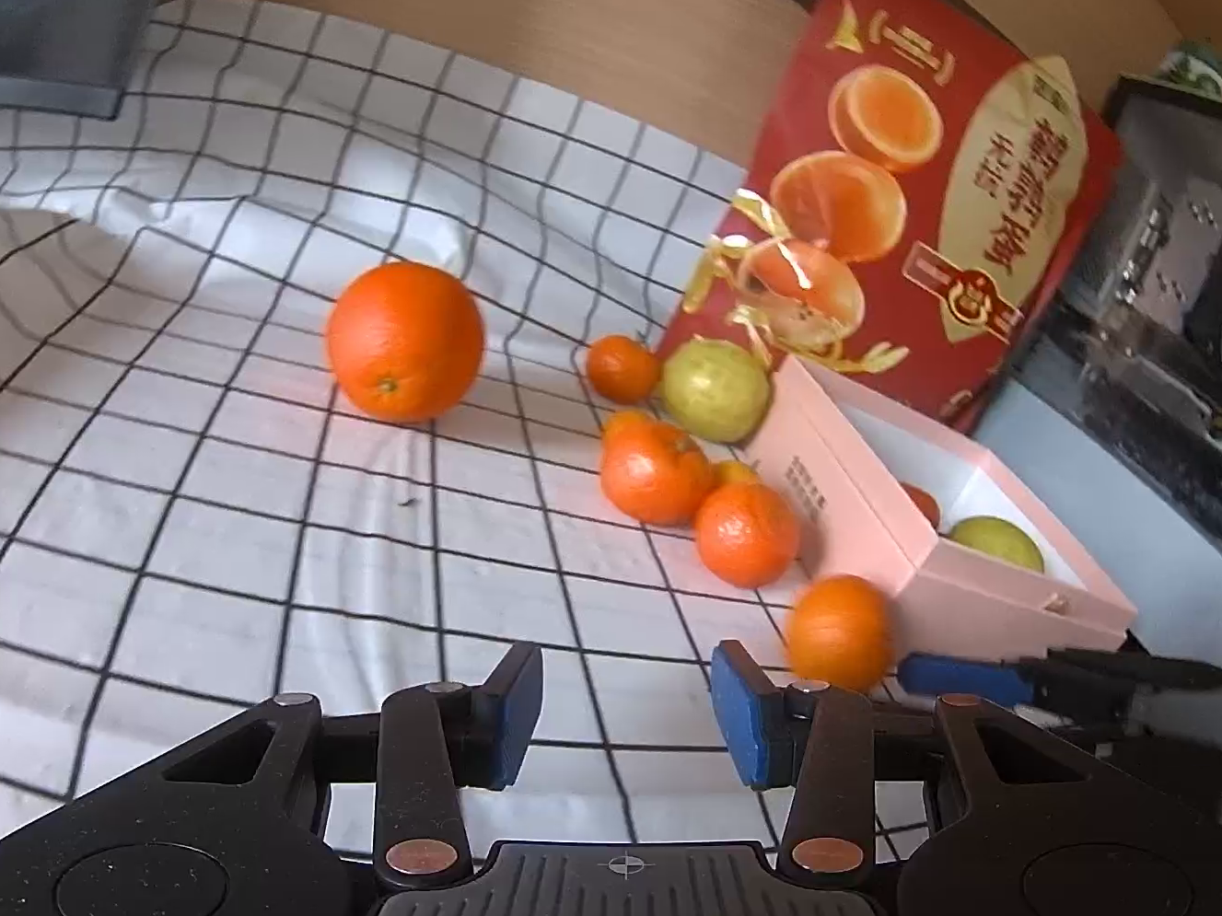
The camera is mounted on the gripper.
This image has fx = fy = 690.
Is a finger opening of 10 cm wide enough for the large orange seen at (747, 532)? Return a boolean.
Answer: True
In the wrist camera image, does the large orange seen at (747, 532) need to be moved right or left to be at the yellow-green fruit seen at (992, 536)?
Answer: Right
Centring the pink box seen at (833, 445) horizontally in the frame: does it need to travel right or left?
Answer: Left
